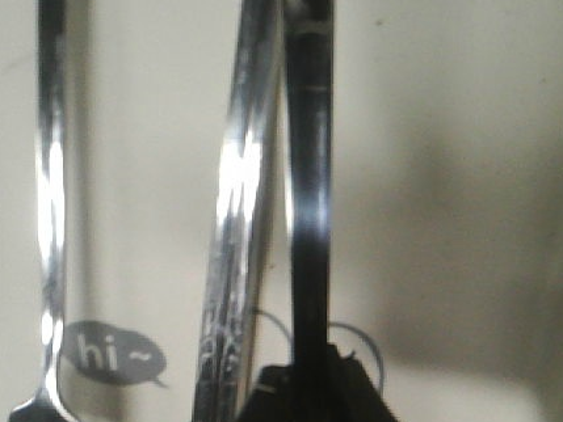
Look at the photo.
point column 431, row 237 depth from viewpoint (centimeters): 14.2
spoon handle position in the image: column 310, row 198
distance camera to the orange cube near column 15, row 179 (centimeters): not in view
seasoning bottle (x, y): can't see any seasoning bottle
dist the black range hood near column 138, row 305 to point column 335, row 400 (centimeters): not in frame
